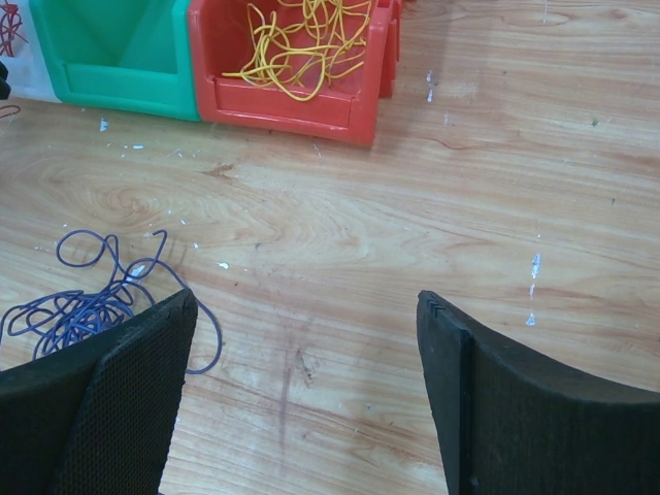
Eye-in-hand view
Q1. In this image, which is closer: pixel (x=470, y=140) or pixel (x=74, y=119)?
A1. Pixel (x=470, y=140)

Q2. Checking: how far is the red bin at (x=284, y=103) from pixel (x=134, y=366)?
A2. 21.0 cm

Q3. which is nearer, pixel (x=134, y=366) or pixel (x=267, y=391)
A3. Pixel (x=134, y=366)

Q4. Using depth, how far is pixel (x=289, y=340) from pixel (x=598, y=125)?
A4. 23.5 cm

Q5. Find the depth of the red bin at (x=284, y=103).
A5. 27.3 cm

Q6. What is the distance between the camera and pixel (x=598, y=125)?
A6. 27.8 cm

